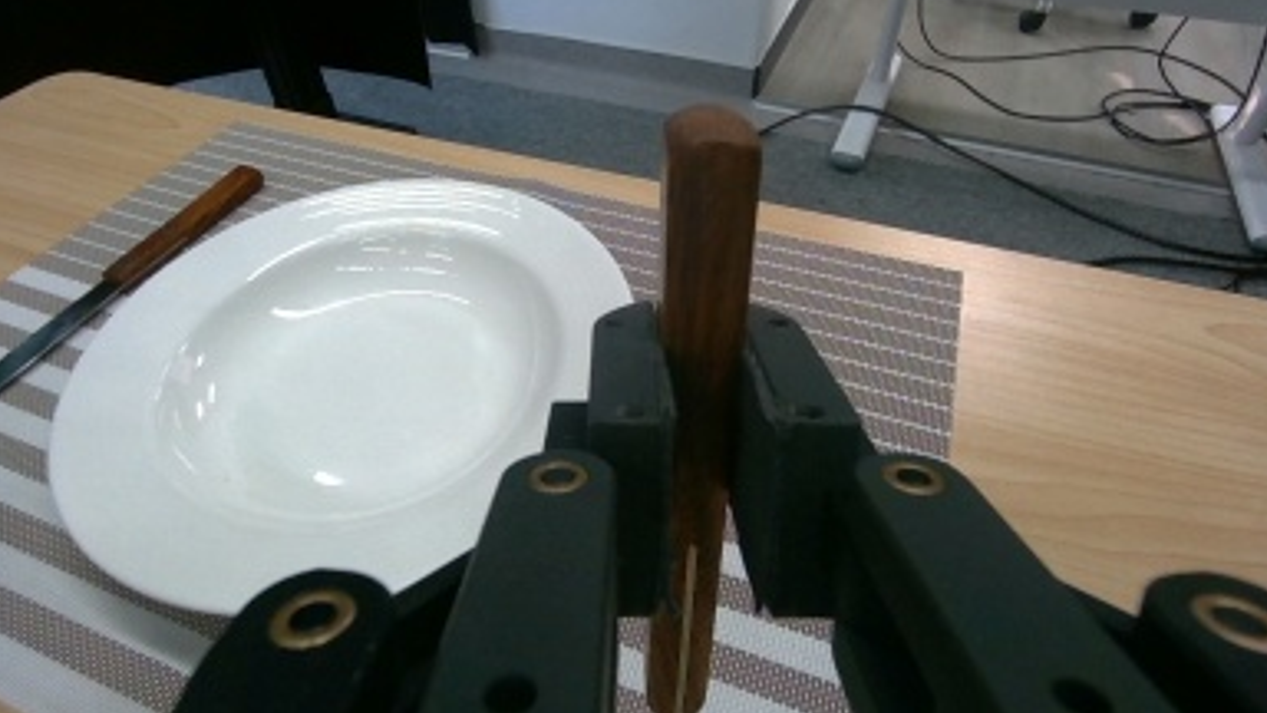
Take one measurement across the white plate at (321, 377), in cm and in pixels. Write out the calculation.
Actual span ~ 20.9 cm
Opposite edges: (160, 599), (479, 187)
Apparent span = sqrt((479 - 160)**2 + (599 - 187)**2) = 521 px
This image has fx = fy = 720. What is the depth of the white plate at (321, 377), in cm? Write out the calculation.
Depth = focal length * actual span / apparent span = 720 * 20.9 / 521 = 28.9 cm
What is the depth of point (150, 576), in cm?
20.9
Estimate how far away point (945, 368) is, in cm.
30.2
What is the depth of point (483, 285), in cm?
32.3
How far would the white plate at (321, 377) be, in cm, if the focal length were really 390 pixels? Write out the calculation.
Depth = focal length * actual span / apparent span = 390 * 20.9 / 521 = 15.6 cm
